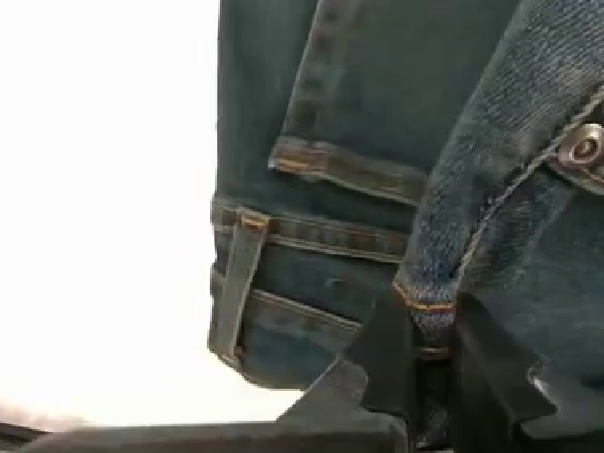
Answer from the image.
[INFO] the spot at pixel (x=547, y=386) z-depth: 0.062 m
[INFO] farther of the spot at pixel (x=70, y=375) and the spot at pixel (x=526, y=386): the spot at pixel (x=70, y=375)
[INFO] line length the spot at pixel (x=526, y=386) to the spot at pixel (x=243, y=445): 0.042 m
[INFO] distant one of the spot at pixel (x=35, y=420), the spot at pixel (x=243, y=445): the spot at pixel (x=35, y=420)
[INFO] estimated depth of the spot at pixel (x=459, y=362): 0.077 m
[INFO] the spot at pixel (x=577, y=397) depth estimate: 0.059 m
